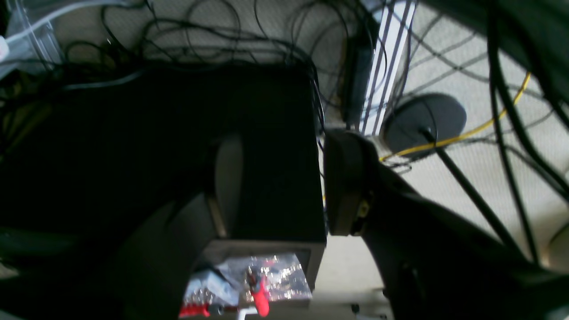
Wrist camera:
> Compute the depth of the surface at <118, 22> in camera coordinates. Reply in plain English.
I'd say 0.556 metres.
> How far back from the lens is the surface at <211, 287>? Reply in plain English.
0.298 metres from the camera.
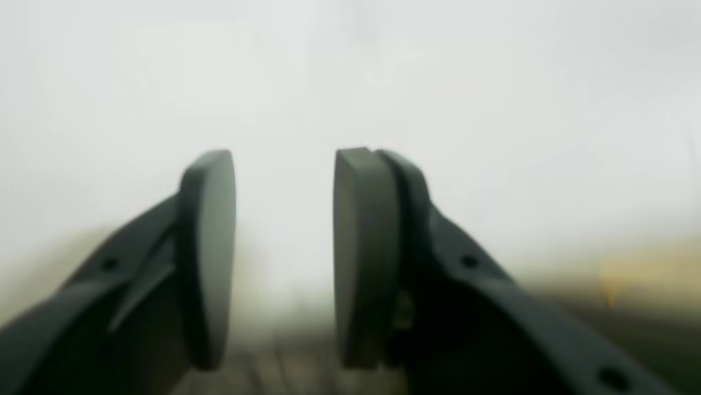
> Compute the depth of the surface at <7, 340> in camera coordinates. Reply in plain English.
I'd say 0.063 metres.
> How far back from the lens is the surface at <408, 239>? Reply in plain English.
0.092 metres from the camera.
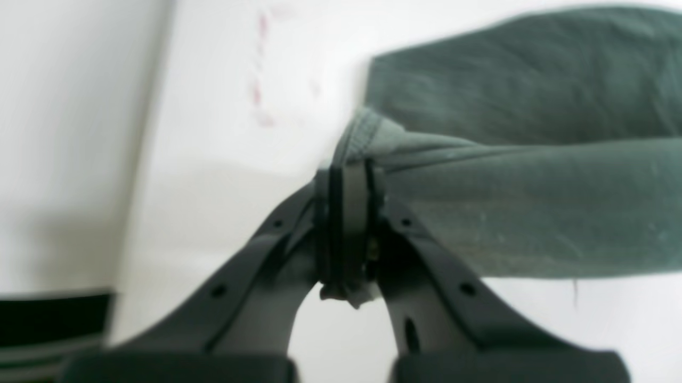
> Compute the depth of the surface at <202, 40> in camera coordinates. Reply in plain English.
I'd say 0.390 metres.
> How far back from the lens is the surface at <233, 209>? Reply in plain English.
0.320 metres from the camera.
